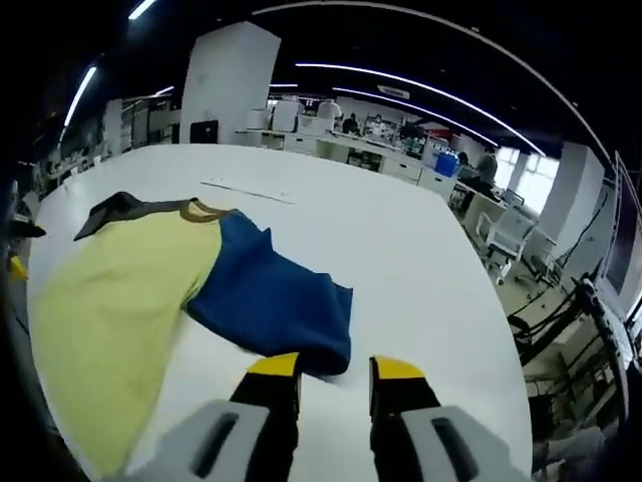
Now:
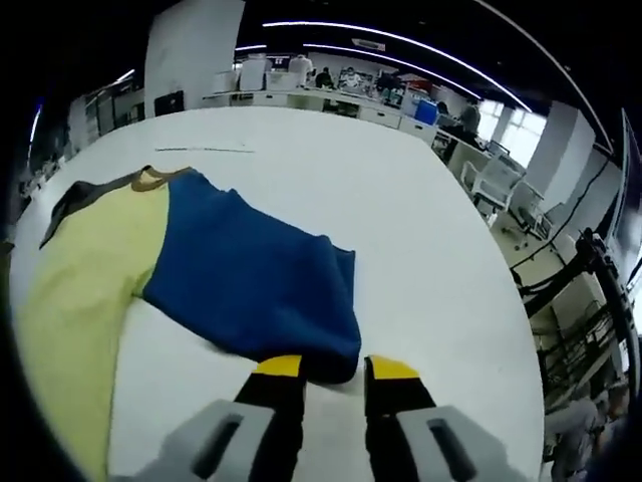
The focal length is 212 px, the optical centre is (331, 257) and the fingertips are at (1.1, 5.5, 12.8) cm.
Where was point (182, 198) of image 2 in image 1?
[230, 235]
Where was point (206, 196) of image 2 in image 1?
[249, 235]
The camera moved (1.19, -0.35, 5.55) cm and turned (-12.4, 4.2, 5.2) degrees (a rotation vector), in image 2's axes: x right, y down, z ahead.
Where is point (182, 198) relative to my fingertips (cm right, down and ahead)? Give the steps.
Match in image 1: (230, 235)
Lens distortion: too large to triangulate
Depth by eye ≈ 20.5 cm
Right of the camera ≈ -18.3 cm
Down from the camera ≈ -7.2 cm
From the fingertips = (right, down, depth) − fingertips = (-18.3, -7.2, 20.5) − (1.1, 5.5, 12.8) = (-19.4, -12.7, 7.7) cm
If I closed now, would that point be between the fingertips? no
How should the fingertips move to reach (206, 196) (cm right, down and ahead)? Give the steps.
Match in image 1: (249, 235)
Lens distortion: too large to triangulate
Depth by eye ≈ 21.3 cm
Right of the camera ≈ -14.9 cm
Down from the camera ≈ -7.3 cm
From the fingertips = (right, down, depth) − fingertips = (-14.9, -7.3, 21.3) − (1.1, 5.5, 12.8) = (-16.0, -12.8, 8.5) cm
If I closed now, would that point be between the fingertips? no
